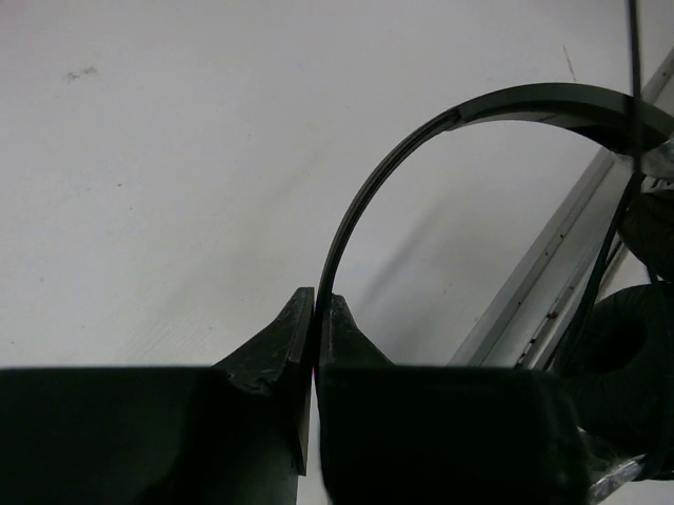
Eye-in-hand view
Q1. Depth of the point at 550,360 from the viewer? Roughly is fine. Spell it out.
A1. thirty-one centimetres

Q2. please estimate depth for the point at 641,366
Roughly is fine. Spell it out.
A2. fourteen centimetres

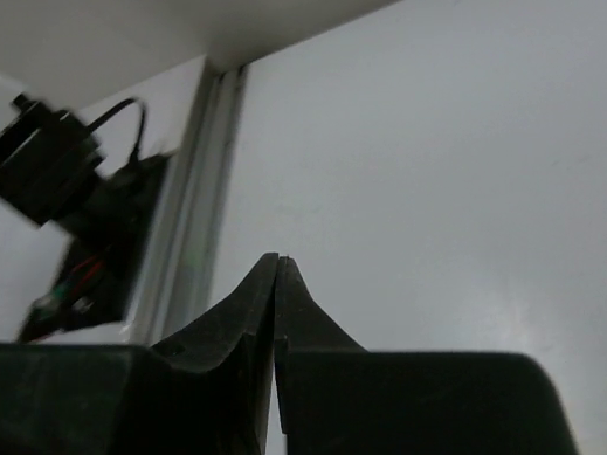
Q3. Depth of the point at 340,336 from the viewer? Roughly is fine. Spell it out.
A3. eight centimetres

Q4. please estimate depth for the point at 35,165
Roughly is fine. Spell it out.
A4. thirty-four centimetres

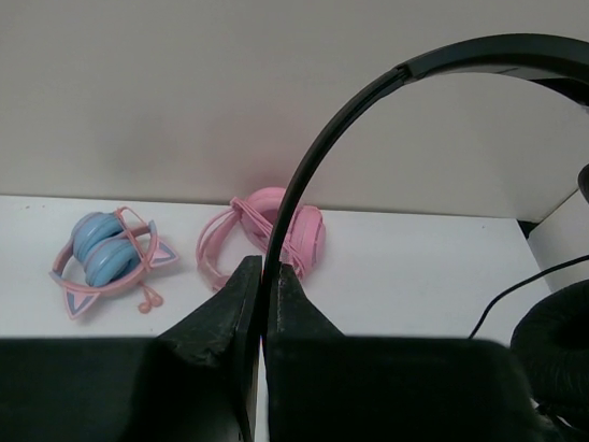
Q5. Depth of the point at 34,170 from the viewer? Roughly is fine. Spell it out.
A5. sixty-six centimetres

Q6. please estimate depth for the point at 26,350
Roughly is fine. Spell it out.
A6. three centimetres

